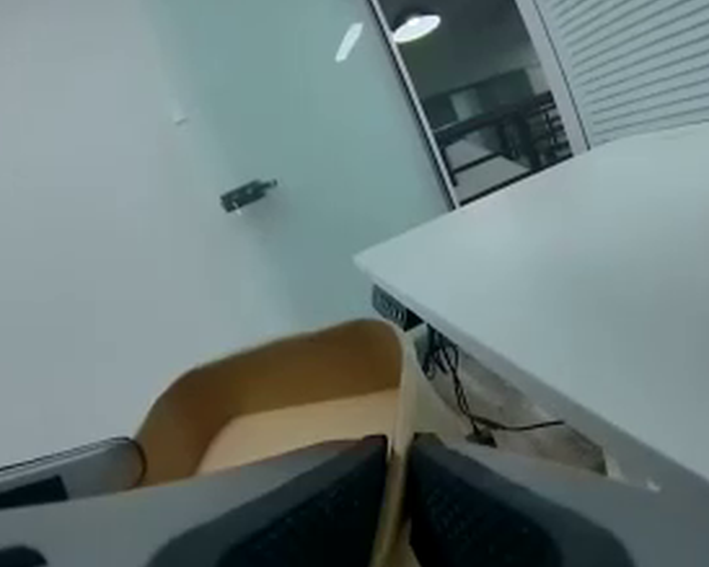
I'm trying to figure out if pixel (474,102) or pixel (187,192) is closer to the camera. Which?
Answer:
pixel (187,192)
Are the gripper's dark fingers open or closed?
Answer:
The gripper looks closed, or nearly so, around the rim of something.
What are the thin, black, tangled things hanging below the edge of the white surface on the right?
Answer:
Cables
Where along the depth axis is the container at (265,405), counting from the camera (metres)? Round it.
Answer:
0.20
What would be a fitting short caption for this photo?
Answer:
Tilted gripper view inside an office
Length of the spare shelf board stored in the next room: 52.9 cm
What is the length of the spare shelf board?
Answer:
52.9 cm
